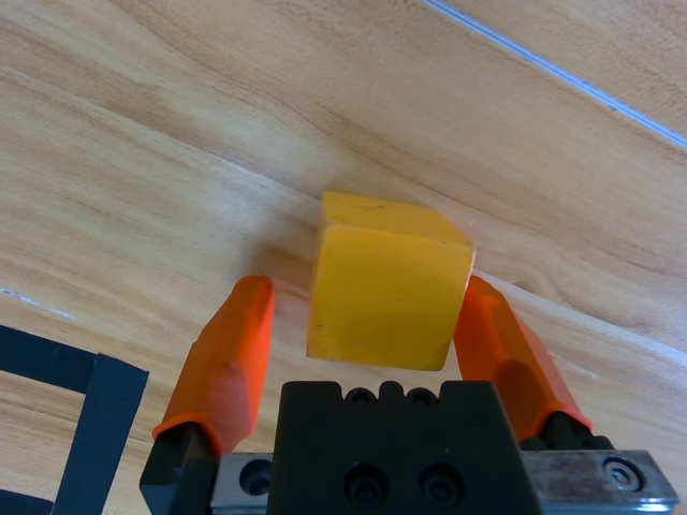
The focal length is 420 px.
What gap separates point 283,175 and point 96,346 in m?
0.096

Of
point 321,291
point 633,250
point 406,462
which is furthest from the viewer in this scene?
point 633,250

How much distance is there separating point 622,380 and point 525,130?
11.5cm

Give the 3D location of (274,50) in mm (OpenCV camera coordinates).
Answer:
(-20, -63, 123)

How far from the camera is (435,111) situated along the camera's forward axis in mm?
131

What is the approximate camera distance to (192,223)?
14.1 centimetres

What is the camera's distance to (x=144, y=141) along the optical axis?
0.130m

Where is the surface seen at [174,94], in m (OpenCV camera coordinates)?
(-0.051, -0.052, 0.126)

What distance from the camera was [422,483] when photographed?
6.6cm

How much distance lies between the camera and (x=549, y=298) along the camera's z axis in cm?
15.8

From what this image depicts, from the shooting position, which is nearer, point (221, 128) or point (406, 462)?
point (406, 462)

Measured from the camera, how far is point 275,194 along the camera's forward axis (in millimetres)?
138

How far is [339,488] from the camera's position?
0.210 ft

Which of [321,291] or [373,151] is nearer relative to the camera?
[321,291]

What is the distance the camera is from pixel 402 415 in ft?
0.247

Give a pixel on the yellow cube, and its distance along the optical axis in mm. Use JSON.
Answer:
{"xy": [385, 282], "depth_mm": 109}

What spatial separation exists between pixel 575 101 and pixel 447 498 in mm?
125

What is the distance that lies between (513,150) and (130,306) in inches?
5.62
